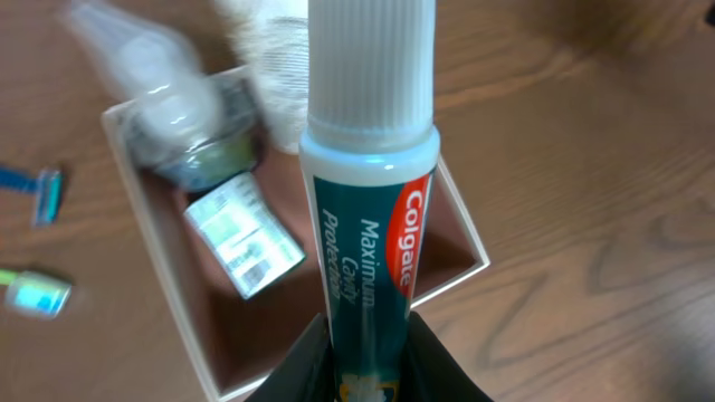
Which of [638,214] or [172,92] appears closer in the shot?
[172,92]

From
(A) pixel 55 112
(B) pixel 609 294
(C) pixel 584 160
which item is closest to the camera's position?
(A) pixel 55 112

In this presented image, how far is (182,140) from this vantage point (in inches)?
7.96

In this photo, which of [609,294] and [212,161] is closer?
[212,161]

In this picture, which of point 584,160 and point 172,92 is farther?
point 584,160

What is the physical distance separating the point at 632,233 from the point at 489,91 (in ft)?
0.699

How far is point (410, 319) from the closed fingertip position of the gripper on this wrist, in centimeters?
1.6

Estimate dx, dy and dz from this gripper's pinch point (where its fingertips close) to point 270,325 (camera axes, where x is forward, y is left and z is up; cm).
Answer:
(20.3, 7.3, -6.8)

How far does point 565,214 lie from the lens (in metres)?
0.369

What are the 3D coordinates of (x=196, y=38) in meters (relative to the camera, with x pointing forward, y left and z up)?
(0.336, 0.154, 0.152)

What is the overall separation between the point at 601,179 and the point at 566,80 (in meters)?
0.115

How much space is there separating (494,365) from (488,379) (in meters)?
0.013

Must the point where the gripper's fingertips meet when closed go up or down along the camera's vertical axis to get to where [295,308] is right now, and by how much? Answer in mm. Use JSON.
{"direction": "down", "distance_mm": 56}

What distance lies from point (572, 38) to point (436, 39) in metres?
0.168

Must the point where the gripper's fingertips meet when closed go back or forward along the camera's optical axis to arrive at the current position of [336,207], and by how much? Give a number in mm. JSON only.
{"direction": "back", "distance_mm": 38}

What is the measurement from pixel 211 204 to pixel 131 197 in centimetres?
7.9

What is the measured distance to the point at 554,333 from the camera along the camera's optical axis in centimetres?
34.3

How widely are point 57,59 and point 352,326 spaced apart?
15.21 inches

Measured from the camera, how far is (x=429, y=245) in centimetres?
32.6

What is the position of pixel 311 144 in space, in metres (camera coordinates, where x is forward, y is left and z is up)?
(0.057, 0.008, 0.009)

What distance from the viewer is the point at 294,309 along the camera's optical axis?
0.303 meters

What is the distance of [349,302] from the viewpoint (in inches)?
2.58

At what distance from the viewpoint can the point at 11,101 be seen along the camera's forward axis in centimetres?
30.0

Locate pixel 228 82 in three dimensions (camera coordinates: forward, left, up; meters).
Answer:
(0.229, 0.083, 0.076)

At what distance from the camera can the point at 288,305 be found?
0.303 metres

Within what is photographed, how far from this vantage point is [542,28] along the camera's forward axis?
407 mm

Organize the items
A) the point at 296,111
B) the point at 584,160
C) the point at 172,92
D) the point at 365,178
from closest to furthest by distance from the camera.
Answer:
1. the point at 365,178
2. the point at 172,92
3. the point at 296,111
4. the point at 584,160
